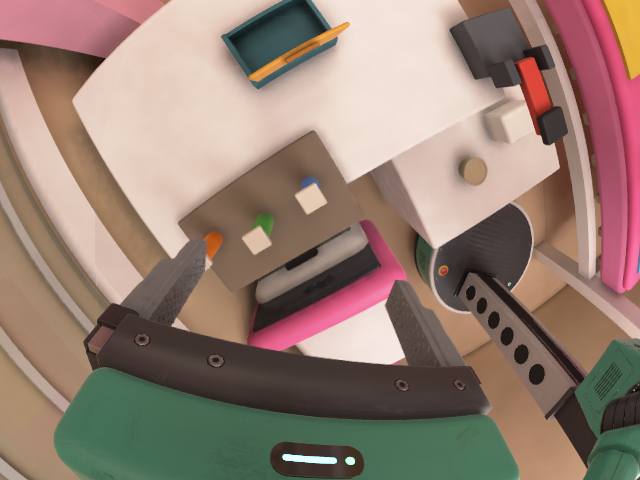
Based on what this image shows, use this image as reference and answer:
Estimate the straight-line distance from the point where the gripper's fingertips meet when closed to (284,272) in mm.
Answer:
621

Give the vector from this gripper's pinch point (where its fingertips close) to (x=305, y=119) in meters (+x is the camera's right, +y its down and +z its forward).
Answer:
(-0.011, -0.205, 0.250)

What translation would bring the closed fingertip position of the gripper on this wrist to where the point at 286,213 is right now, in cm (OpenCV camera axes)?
(-4.2, -6.3, 29.2)

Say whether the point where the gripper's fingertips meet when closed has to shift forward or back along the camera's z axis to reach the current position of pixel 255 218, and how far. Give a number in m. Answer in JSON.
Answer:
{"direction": "forward", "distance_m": 0.293}

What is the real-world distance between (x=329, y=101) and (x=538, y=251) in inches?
64.16

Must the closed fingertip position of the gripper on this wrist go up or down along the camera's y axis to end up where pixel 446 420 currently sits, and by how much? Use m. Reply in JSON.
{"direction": "down", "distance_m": 0.027}

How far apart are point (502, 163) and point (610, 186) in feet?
1.904

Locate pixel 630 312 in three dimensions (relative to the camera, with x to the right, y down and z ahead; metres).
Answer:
(1.365, 0.319, 0.692)

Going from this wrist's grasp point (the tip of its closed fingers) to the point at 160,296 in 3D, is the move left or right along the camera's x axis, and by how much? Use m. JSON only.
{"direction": "left", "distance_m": 0.051}

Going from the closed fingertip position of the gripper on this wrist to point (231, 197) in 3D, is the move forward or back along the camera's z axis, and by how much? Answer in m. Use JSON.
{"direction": "forward", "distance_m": 0.277}

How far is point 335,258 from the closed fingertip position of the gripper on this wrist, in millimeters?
571

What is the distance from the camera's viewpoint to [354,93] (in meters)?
0.400

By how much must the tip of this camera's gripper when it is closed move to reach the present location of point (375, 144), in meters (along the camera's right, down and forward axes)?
(0.099, -0.172, 0.268)

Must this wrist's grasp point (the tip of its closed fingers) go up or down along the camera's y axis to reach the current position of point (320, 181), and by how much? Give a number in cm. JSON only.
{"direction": "up", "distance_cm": 11.1}

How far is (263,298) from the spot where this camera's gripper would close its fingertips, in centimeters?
63.9

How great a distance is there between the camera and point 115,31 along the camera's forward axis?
42.1 centimetres

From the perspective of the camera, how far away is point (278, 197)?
44.5cm

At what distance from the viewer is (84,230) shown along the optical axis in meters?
0.341

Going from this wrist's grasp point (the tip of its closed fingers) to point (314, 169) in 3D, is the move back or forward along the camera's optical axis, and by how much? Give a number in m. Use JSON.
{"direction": "forward", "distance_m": 0.267}

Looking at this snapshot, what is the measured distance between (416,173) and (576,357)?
1.627 metres
